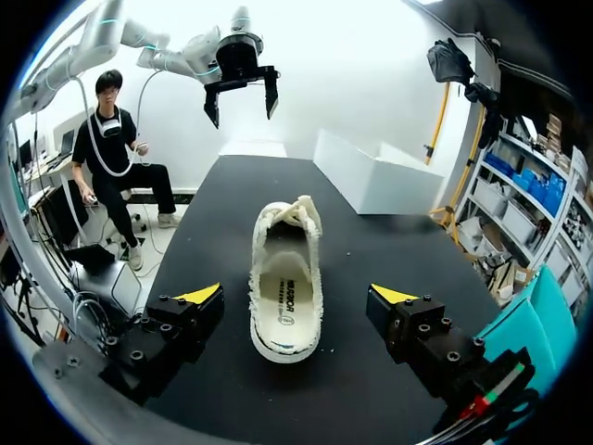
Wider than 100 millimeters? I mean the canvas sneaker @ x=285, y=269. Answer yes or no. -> no
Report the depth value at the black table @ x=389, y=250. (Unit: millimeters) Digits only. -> 359
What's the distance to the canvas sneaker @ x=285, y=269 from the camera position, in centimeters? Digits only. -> 22.6
